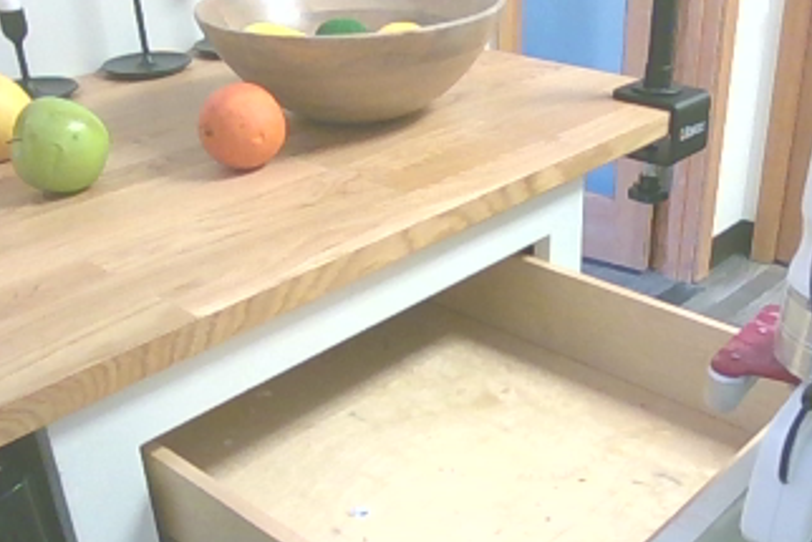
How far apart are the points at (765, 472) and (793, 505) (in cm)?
2.1
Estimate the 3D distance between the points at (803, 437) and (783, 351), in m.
0.067
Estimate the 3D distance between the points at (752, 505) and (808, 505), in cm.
2.8
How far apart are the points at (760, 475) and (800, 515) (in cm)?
2.8
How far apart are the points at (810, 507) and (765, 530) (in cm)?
2.7
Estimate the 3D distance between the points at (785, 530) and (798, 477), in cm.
3.1
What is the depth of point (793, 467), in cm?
50.7
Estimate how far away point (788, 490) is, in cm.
51.1
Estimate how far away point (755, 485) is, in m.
0.521
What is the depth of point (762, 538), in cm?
52.5
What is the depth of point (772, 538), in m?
0.522
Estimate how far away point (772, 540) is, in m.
0.522
